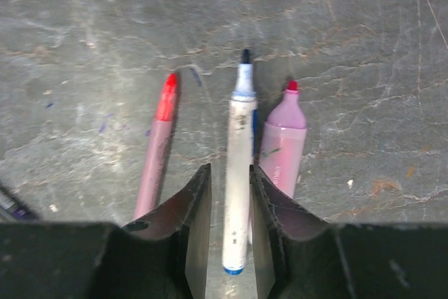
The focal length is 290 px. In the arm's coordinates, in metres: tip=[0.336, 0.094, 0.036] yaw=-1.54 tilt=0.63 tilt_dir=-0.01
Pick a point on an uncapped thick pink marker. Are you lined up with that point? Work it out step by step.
Uncapped thick pink marker: pixel (282, 144)
Spot straight below the gripper: (230, 160)
Offset right in the image: about 0.028 m
Offset up in the image: about 0.010 m
Image right, in the arm's axes = (cos(yaw), sin(yaw)) = (cos(-1.54), sin(-1.54)) = (0.031, -1.000)
Image up, in the arm's axes = (-sin(yaw), cos(yaw)) = (1.000, 0.031)
Move = offset right * image right + offset up * image up = 0.028 * (0.031, -1.000) + 0.010 * (1.000, 0.031) = (0.011, -0.028) m
Goal = tip + move = (0.336, 0.094) + (0.011, -0.028) = (0.347, 0.066) m
Length of the move = sqrt(0.011^2 + (-0.028)^2) = 0.030 m
Lined up (within 0.02 m)? 0.030 >= 0.02, so no
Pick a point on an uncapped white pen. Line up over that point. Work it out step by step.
Uncapped white pen: pixel (240, 137)
Spot straight below the gripper: (230, 160)
Offset right in the image: about 0.005 m
Offset up in the image: about 0.014 m
Image right, in the arm's axes = (cos(yaw), sin(yaw)) = (cos(-1.54), sin(-1.54)) = (0.031, -1.000)
Image up, in the arm's axes = (-sin(yaw), cos(yaw)) = (1.000, 0.031)
Move = offset right * image right + offset up * image up = 0.005 * (0.031, -1.000) + 0.014 * (1.000, 0.031) = (0.014, -0.005) m
Goal = tip + move = (0.336, 0.094) + (0.014, -0.005) = (0.350, 0.089) m
Length of the move = sqrt(0.014^2 + (-0.005)^2) = 0.015 m
Already lined up (within 0.02 m)? 0.015 < 0.02, so yes
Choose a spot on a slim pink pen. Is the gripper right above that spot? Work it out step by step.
Slim pink pen: pixel (157, 157)
Spot straight below the gripper: (230, 160)
Offset right in the image: about -0.043 m
Offset up in the image: about -0.002 m
Image right, in the arm's axes = (cos(yaw), sin(yaw)) = (cos(-1.54), sin(-1.54)) = (0.031, -1.000)
Image up, in the arm's axes = (-sin(yaw), cos(yaw)) = (1.000, 0.031)
Move = offset right * image right + offset up * image up = -0.043 * (0.031, -1.000) + (-0.002) * (1.000, 0.031) = (-0.003, 0.043) m
Goal = tip + move = (0.336, 0.094) + (-0.003, 0.043) = (0.333, 0.137) m
Length of the move = sqrt((-0.003)^2 + 0.043^2) = 0.043 m
Lined up (within 0.02 m)? 0.043 >= 0.02, so no
